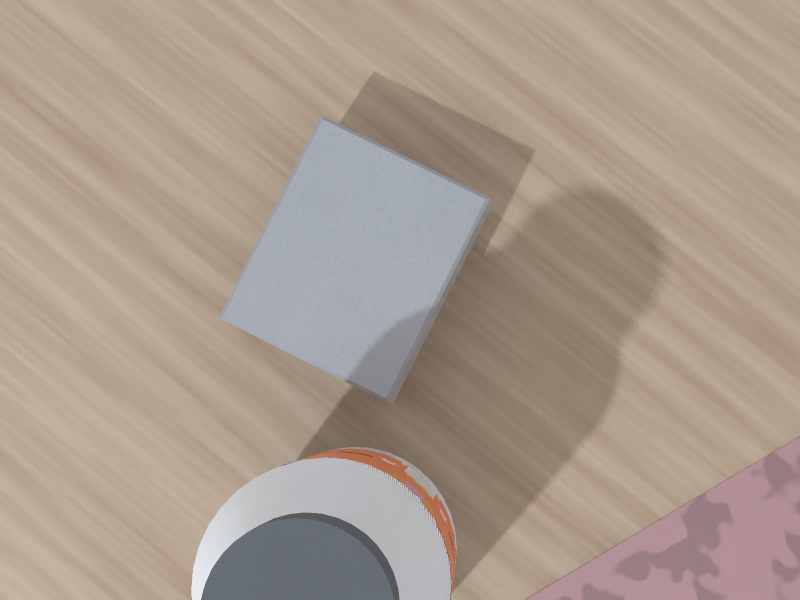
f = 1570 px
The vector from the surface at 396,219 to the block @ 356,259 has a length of 12 mm.
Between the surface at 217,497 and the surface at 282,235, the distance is 64 mm.
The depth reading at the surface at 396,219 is 331 mm.
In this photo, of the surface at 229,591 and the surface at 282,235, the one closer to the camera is the surface at 229,591.
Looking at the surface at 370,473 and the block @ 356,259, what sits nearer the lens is the surface at 370,473.
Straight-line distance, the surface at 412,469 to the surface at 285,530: 99 mm.
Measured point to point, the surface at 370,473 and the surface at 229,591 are 42 mm apart.
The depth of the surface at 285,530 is 239 mm.
